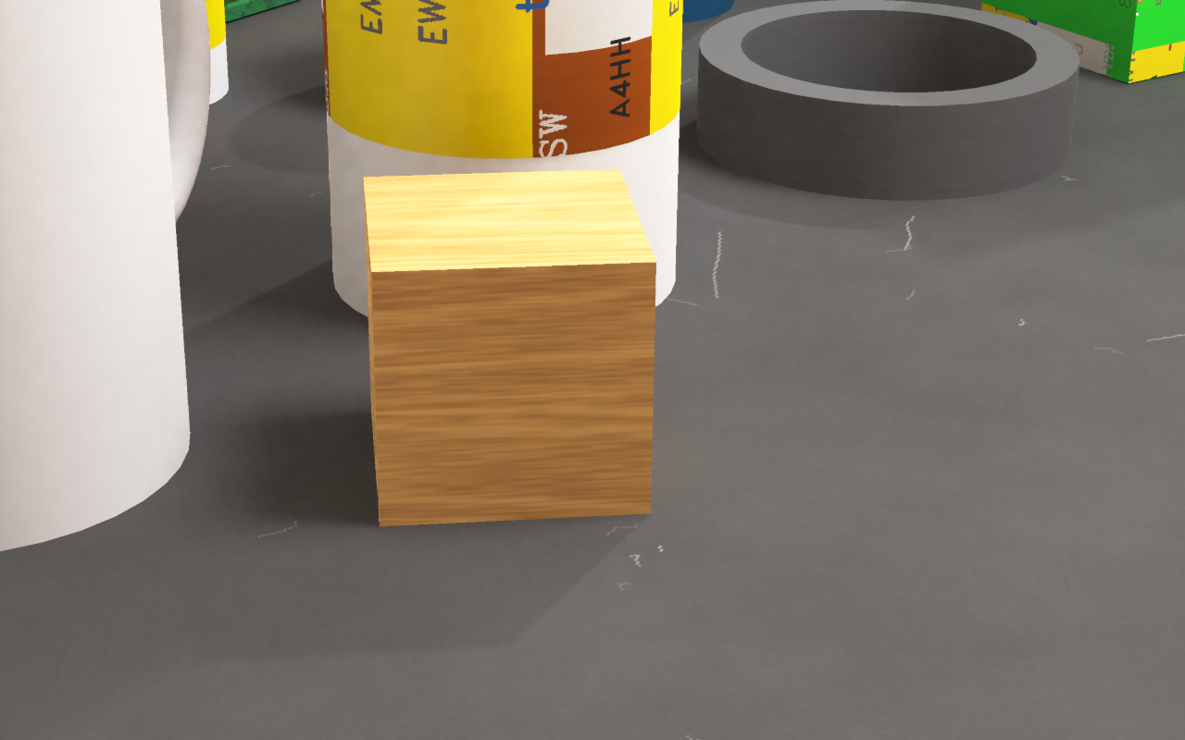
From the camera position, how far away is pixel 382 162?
46.5cm

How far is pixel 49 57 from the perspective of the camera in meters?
0.36

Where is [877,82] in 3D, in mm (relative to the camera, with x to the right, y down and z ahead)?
(79, -80, 631)

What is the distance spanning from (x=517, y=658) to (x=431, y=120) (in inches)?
5.41

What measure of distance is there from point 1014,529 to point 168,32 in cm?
19.2

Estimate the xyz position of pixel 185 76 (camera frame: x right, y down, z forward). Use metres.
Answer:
(-0.081, -0.059, 0.455)

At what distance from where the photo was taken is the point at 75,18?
1.195 ft

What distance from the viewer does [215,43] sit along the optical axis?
0.61 m

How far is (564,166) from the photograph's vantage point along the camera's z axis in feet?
1.51

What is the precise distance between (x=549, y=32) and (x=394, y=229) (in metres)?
0.07

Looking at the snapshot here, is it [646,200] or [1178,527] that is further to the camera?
[646,200]

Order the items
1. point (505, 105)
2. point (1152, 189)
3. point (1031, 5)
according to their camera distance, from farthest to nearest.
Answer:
point (1031, 5) > point (1152, 189) > point (505, 105)

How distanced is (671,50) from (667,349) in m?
0.06

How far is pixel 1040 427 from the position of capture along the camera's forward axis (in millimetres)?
437

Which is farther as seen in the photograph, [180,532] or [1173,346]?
[1173,346]

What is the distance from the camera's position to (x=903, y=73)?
2.062 ft

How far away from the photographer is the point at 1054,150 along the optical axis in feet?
1.87

